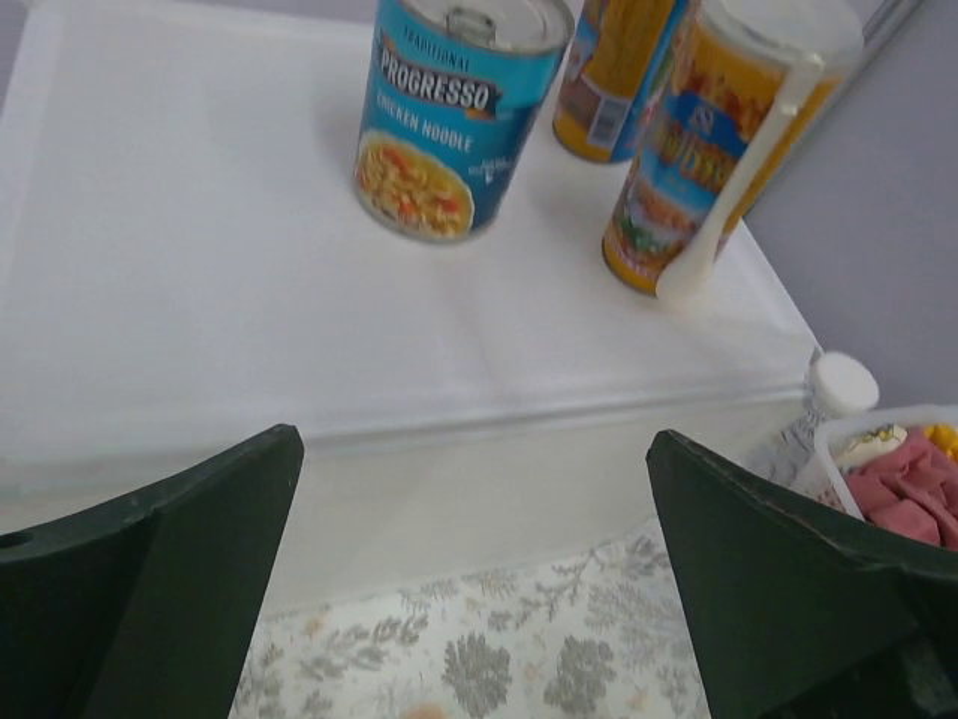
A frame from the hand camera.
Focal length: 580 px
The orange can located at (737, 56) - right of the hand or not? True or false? True.
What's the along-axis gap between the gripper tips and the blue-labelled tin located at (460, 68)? 15.9 cm.
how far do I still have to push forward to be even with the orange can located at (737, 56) 15.2 cm.
